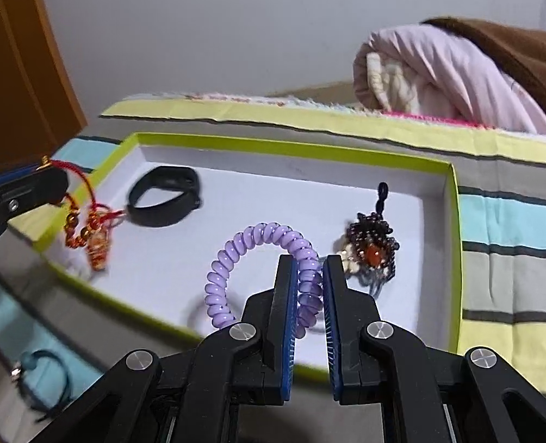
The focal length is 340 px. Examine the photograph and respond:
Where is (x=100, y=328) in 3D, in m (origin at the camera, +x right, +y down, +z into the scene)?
(-0.116, 0.074, 0.195)

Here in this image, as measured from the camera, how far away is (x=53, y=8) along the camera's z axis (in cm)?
86.9

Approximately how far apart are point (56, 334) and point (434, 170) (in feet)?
0.96

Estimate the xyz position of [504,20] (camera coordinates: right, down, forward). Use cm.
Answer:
(103.5, -88.6, 103.0)

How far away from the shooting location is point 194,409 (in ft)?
0.19

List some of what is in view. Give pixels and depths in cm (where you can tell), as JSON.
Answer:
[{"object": "charm", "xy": [94, 231], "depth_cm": 23.7}, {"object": "green tray", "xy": [452, 251], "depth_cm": 17.0}, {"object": "teal cord bracelet", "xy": [42, 377]}, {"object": "purple coil band", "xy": [248, 251]}, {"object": "dark beaded pendant", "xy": [372, 238], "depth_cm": 18.9}, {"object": "striped blanket", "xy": [526, 263], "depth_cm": 17.2}]

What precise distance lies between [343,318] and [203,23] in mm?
1212

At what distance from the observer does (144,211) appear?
240 mm

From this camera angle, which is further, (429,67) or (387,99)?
(387,99)

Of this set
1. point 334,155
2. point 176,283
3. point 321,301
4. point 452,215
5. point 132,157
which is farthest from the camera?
point 132,157

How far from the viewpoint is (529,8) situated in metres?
0.97

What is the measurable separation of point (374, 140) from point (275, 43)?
100.8 centimetres

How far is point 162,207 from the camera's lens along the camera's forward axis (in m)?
0.24

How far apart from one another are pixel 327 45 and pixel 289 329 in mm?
1262

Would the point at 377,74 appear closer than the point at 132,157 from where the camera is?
No

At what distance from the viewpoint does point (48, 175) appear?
14.8cm

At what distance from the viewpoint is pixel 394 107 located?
19.70 inches

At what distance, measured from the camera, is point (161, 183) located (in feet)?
0.88
